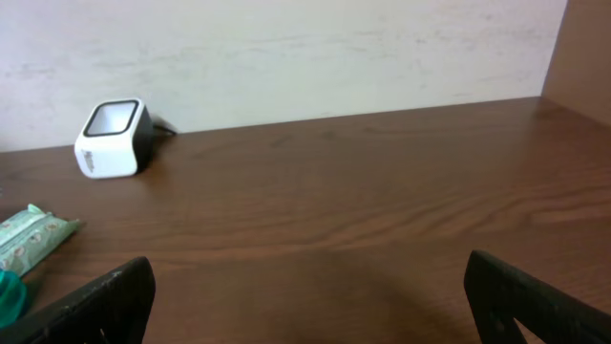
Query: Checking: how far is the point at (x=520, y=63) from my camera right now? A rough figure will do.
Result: about 59 cm
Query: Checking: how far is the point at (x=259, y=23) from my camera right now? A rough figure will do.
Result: about 51 cm
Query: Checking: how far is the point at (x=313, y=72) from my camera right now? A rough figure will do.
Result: about 56 cm
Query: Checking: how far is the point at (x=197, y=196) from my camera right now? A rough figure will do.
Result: about 42 cm
